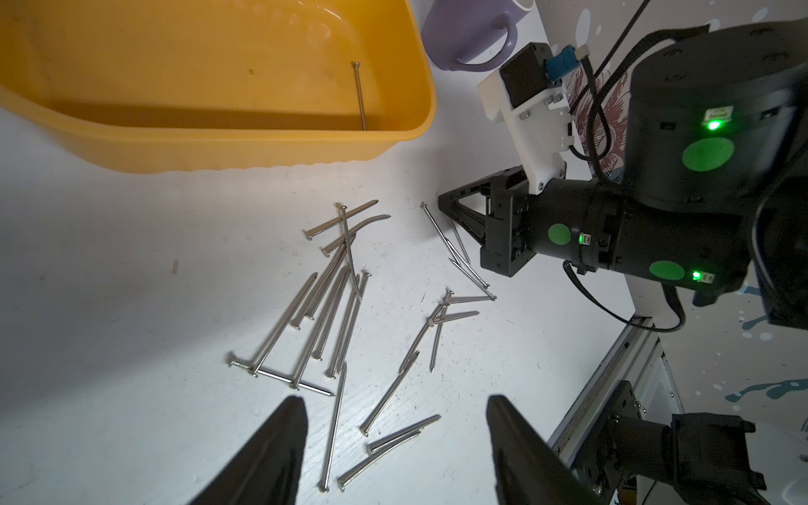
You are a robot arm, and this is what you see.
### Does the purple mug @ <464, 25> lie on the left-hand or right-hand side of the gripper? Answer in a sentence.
The side of the gripper that the purple mug @ <464, 25> is on is the right.

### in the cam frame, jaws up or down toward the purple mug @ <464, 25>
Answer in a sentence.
In this camera frame, the fingers aim at the purple mug @ <464, 25> once they move up.

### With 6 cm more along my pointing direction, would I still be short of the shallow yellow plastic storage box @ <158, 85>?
Yes.

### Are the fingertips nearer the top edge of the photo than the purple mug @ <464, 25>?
No.

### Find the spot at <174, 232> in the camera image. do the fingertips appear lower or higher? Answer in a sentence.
The fingertips are lower in the camera image.

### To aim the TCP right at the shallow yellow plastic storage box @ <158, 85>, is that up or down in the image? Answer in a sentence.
For pointing at the shallow yellow plastic storage box @ <158, 85>, the required shift in the wrist image is up.

